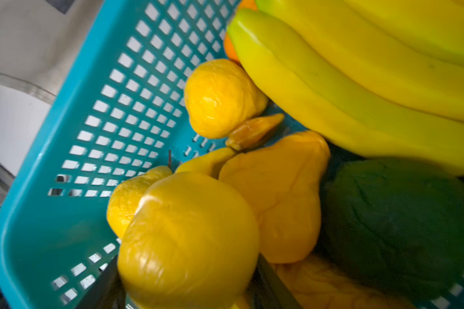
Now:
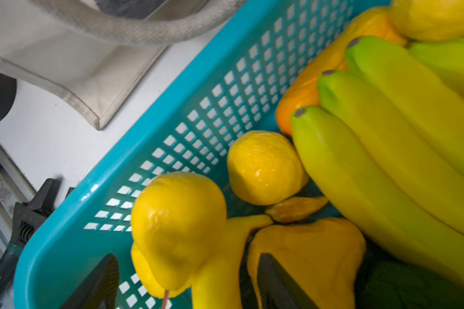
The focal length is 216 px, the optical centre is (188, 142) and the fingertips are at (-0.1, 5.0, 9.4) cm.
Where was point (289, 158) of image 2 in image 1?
[239, 79]
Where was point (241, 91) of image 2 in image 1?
[175, 28]
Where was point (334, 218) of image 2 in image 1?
[297, 132]
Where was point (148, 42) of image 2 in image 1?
out of view
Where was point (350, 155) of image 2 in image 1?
[290, 52]
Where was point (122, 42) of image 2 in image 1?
out of view
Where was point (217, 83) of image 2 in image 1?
[138, 19]
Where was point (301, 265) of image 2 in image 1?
[257, 179]
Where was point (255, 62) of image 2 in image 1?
out of view
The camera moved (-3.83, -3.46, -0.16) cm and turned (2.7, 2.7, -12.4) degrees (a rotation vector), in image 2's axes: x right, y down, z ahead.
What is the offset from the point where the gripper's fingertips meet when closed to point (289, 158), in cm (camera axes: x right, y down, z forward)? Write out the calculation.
In image 1: (239, 79)
Lens distortion: small, but non-square pixels can throw off triangulation
Depth ≈ 14.8 cm
Right of the camera = (x − centre x) × depth / focal length = (289 − 188) × 14.8 / 216 = 6.9 cm
Down from the camera = (y − centre y) × depth / focal length = (158 − 142) × 14.8 / 216 = 1.1 cm
Offset = (right, down, depth) − fingertips = (6.9, 1.1, 14.8) − (-0.1, 5.0, 9.4) = (7.0, -3.9, 5.4) cm
Between the fingers? no
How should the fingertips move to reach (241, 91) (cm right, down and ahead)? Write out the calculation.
In image 1: (175, 28)
Lens distortion: small
With the camera's turn undone = (175, 28) rotated by (-2.7, -2.7, 12.4) degrees = (188, 39)
Disparity in x = 188 − 241 = -53 px
Pixels from centre = 188 − 188 = 0 px
Depth = (focal length × move right − pixels from centre × move ahead) / disparity = (216 × (-3.83) − 0 × (-0.16)) / (-53) = (-827.28 − 0) / (-53) = -827.28 / (-53) = 15.6 cm
Right of the camera ≈ 3.8 cm
Down from the camera ≈ -3.4 cm
Offset = (right, down, depth) − fingertips = (3.8, -3.4, 15.6) − (-0.1, 5.0, 9.4) = (3.9, -8.4, 6.2) cm
Between the fingers? no
